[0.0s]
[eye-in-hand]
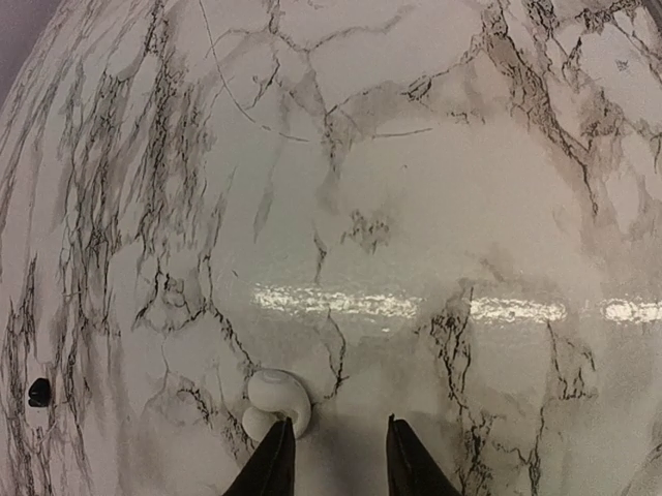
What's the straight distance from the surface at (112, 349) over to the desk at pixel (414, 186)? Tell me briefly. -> Around 0.157 metres, point to point.
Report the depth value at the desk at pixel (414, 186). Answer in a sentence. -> I'd estimate 0.117 metres.
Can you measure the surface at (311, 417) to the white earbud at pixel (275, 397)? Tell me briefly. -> 0.014 metres or so.
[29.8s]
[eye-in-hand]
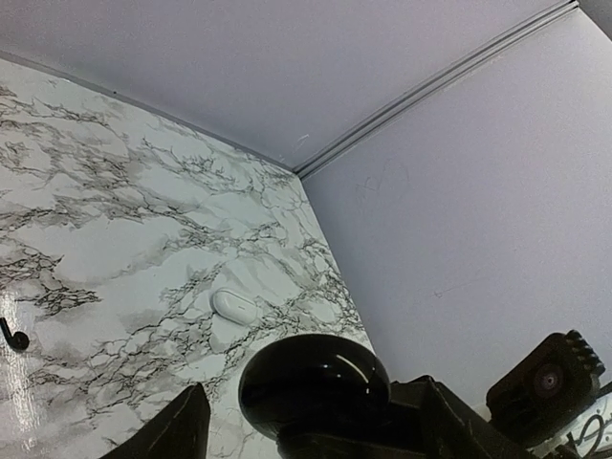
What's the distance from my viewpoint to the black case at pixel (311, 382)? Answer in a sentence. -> I'd estimate 0.083 metres.
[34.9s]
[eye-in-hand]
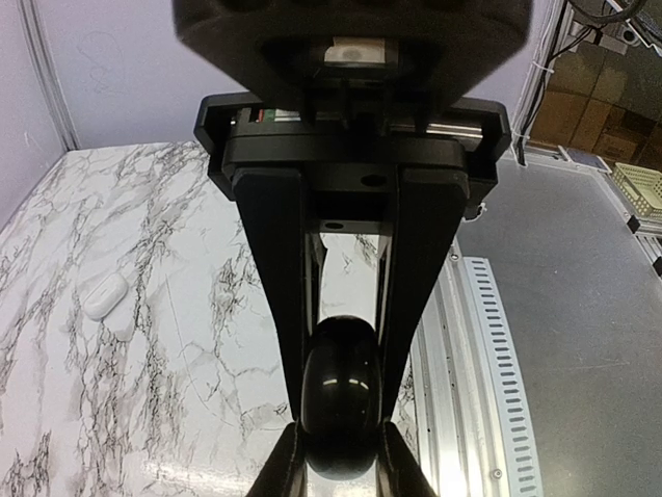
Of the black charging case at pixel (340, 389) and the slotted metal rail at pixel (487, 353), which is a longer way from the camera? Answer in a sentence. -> My answer is the slotted metal rail.
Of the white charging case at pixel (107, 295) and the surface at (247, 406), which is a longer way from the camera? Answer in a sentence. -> The white charging case at pixel (107, 295) is more distant.
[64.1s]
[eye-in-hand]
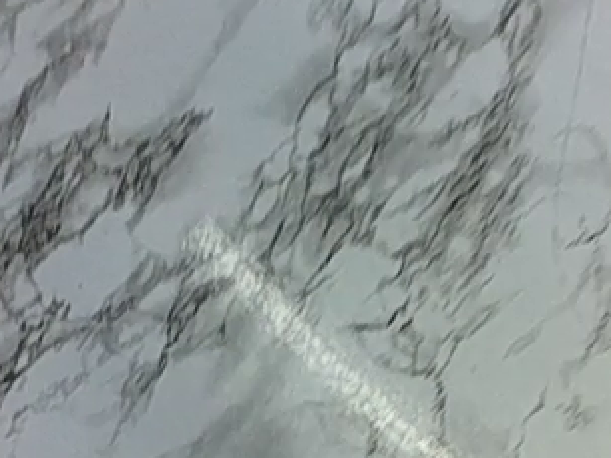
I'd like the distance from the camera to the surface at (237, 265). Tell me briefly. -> Approximately 0.319 metres.
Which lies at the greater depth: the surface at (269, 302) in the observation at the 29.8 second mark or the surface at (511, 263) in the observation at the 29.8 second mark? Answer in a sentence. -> It would be the surface at (511, 263) in the observation at the 29.8 second mark.
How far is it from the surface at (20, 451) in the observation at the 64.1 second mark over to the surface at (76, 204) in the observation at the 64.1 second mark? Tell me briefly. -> Approximately 0.126 metres.
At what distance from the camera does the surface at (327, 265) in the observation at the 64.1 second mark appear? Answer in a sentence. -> Its depth is about 0.316 metres.
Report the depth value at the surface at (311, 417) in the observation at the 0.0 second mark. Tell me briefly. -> Roughly 0.111 metres.
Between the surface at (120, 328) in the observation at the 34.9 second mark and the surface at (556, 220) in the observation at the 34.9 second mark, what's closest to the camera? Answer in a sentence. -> The nearer one is the surface at (120, 328) in the observation at the 34.9 second mark.
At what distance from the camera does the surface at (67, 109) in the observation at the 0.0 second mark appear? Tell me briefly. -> Depth: 0.216 metres.
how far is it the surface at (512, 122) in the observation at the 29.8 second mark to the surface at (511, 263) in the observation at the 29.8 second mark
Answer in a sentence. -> The distance is about 0.326 metres.
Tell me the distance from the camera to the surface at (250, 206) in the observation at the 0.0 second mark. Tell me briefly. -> 0.135 metres, roughly.
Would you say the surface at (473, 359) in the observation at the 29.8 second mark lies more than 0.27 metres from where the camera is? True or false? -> True
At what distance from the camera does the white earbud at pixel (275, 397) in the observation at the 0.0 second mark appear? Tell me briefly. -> 0.112 metres or so.
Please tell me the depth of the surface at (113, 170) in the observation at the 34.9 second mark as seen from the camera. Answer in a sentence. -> It's about 0.570 metres away.
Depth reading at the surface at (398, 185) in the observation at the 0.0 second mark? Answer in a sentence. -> The camera is 0.118 metres from the surface at (398, 185) in the observation at the 0.0 second mark.
